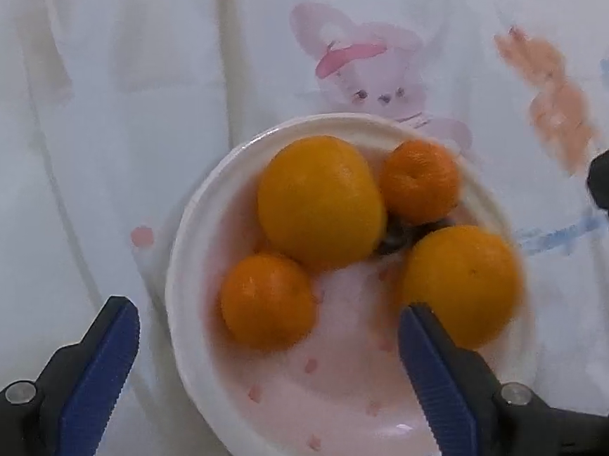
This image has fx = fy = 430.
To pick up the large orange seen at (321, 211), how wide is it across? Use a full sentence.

The large orange seen at (321, 211) is approximately 5.4 centimeters in width.

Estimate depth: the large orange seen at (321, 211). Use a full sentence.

Relative to the camera, the large orange seen at (321, 211) sits at a depth of 17.6 centimeters.

